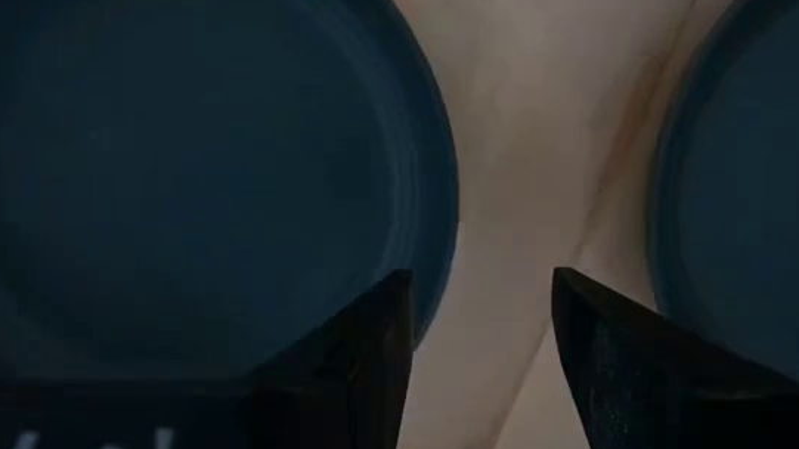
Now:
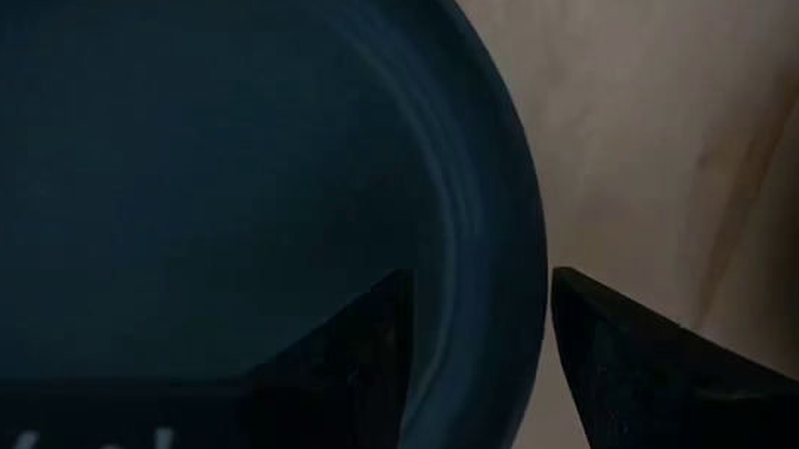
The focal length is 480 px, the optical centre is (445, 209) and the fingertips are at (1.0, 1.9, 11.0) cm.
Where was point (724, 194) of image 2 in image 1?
[605, 150]
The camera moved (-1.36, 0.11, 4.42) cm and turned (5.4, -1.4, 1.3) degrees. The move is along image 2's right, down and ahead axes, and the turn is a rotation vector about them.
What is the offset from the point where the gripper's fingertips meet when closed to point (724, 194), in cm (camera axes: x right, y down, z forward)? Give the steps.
In image 1: (605, 150)
Lens distortion: small
With the camera's turn undone = (605, 150) rotated by (-5.4, 1.4, -1.3) degrees = (616, 191)
Shift in x = 616 - 724 = -108 px
Pixels from centre = 616 - 445 = 171 px
Depth = (focal length × move right - pixels from centre × move ahead) / shift = (480 × (-1.36) - 171 × 4.42) / (-108) = (-652.8 - 755.82) / (-108) = -1408.62 / (-108) = 13.0 cm
Right of the camera = (x - centre x) × depth / focal length = (724 - 445) × 13.0 / 480 = 7.6 cm
Down from the camera = (y - centre y) × depth / focal length = (194 - 209) × 13.0 / 480 = -0.4 cm
Offset = (right, down, depth) - fingertips = (7.6, -0.4, 13.0) - (1.0, 1.9, 11.0) = (6.6, -2.3, 2.0) cm
Would closing now pinch that exact spot? no
